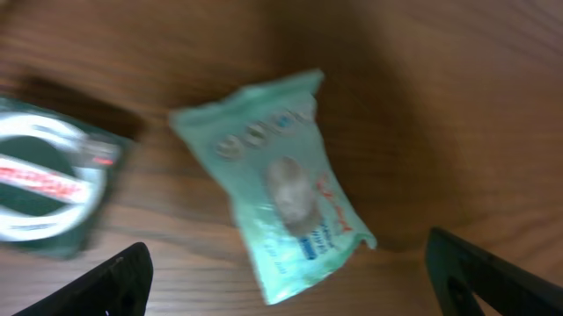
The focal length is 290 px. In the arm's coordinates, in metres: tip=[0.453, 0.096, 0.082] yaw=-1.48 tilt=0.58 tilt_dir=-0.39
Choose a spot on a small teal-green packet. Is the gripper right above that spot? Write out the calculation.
Small teal-green packet: pixel (251, 134)
Going straight down, the gripper lands at: (246, 230)
Error right in the image ≈ 0.001 m
Error up in the image ≈ 0.050 m
Image right, in the arm's axes = (cos(yaw), sin(yaw)) = (cos(-1.48), sin(-1.48)) = (0.091, -0.996)
Image up, in the arm's axes = (-sin(yaw), cos(yaw)) = (0.996, 0.091)
Move = error right * image right + error up * image up = 0.001 * (0.091, -0.996) + 0.050 * (0.996, 0.091) = (0.050, 0.004) m
Target = tip + move = (0.453, 0.096) + (0.050, 0.004) = (0.503, 0.100) m
Distance to move = sqrt(0.050^2 + 0.004^2) = 0.050 m
Lined up (within 0.02 m)? 0.050 >= 0.02, so no
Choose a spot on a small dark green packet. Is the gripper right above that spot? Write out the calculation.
Small dark green packet: pixel (62, 154)
Going straight down, the gripper lands at: (246, 230)
Error right in the image ≈ -0.086 m
Error up in the image ≈ 0.038 m
Image right, in the arm's axes = (cos(yaw), sin(yaw)) = (cos(-1.48), sin(-1.48)) = (0.091, -0.996)
Image up, in the arm's axes = (-sin(yaw), cos(yaw)) = (0.996, 0.091)
Move = error right * image right + error up * image up = -0.086 * (0.091, -0.996) + 0.038 * (0.996, 0.091) = (0.030, 0.089) m
Target = tip + move = (0.453, 0.096) + (0.030, 0.089) = (0.483, 0.185) m
Distance to move = sqrt(0.030^2 + 0.089^2) = 0.094 m
Lined up (within 0.02 m)? 0.094 >= 0.02, so no
